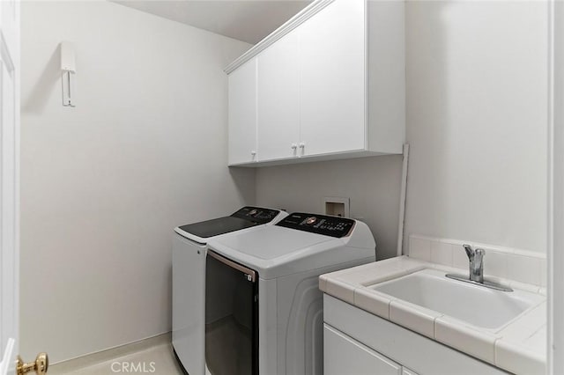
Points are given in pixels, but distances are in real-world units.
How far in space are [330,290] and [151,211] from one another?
5.06 ft

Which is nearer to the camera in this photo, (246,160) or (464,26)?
(464,26)

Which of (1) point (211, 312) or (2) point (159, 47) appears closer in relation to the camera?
(1) point (211, 312)

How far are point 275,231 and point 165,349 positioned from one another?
1247mm

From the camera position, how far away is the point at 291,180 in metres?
2.37

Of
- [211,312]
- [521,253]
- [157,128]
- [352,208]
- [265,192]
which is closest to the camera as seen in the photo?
[521,253]

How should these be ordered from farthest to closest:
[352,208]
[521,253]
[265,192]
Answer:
1. [265,192]
2. [352,208]
3. [521,253]

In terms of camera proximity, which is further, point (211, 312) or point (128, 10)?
point (128, 10)

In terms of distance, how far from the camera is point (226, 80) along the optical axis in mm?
2576

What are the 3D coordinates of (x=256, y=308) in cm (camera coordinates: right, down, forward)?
(-10, 49, 123)

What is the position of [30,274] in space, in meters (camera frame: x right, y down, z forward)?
(-1.49, 0.51, 1.81)

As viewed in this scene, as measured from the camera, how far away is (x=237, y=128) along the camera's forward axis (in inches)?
94.8

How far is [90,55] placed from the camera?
1990mm

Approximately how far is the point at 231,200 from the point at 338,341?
1.65 metres

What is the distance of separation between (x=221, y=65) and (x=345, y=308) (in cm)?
215

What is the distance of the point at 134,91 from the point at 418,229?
6.67ft

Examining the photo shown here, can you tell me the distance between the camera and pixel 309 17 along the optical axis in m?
1.68

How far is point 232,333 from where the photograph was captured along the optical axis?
1422 mm

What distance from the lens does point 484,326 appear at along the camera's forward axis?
1147mm

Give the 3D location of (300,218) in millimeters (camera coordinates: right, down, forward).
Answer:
(115, 191, 1864)

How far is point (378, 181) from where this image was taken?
1.74 m

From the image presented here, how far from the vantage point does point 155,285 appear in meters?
2.24

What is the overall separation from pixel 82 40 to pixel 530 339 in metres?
2.62
